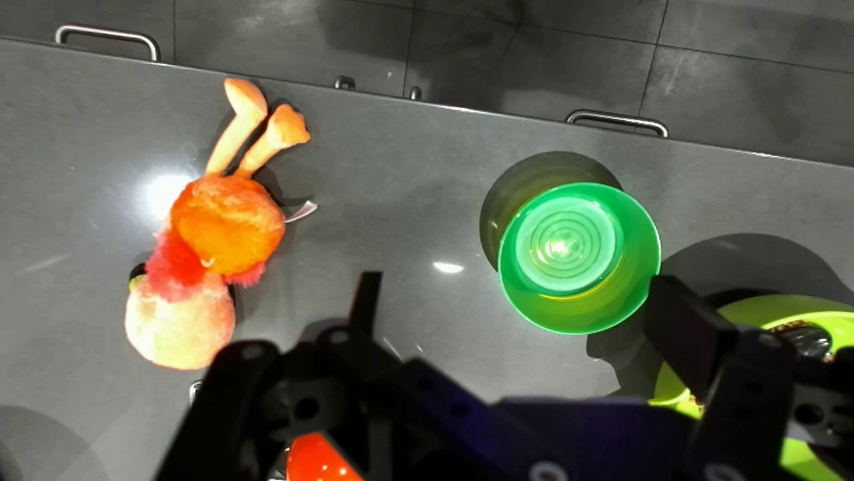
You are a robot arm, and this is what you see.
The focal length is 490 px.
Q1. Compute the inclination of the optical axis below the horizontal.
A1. 74°.

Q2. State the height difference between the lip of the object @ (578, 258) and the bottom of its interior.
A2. 4.0 centimetres.

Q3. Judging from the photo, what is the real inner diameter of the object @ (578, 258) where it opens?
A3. 11.2 centimetres.

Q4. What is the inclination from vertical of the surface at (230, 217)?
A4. 63°.

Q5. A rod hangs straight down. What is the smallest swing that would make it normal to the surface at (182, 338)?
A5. 21°.

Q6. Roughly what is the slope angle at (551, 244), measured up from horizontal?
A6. 3°.

